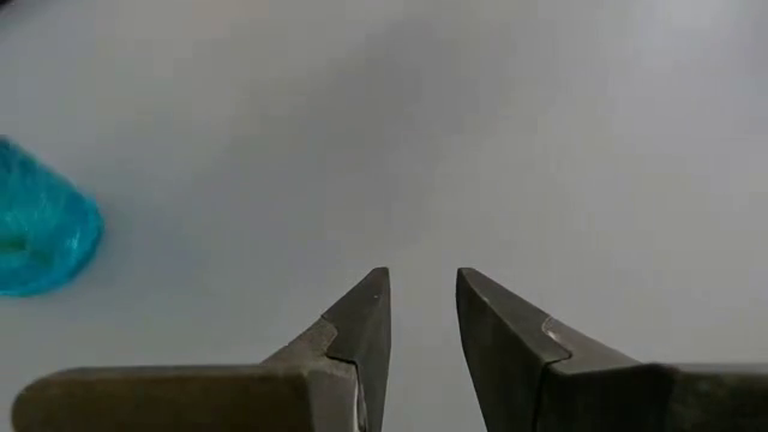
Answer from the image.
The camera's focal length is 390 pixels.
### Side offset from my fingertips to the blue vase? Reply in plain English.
Approximately 17.6 cm to the left.

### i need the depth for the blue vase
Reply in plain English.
It's roughly 19.0 cm from the lens.

